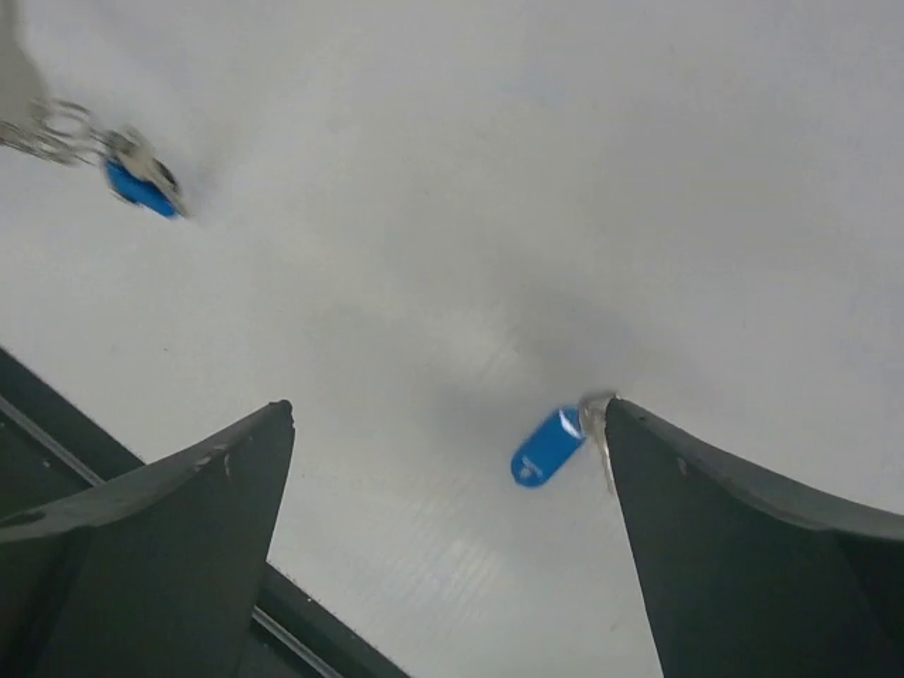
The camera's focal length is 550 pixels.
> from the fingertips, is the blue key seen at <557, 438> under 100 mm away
no
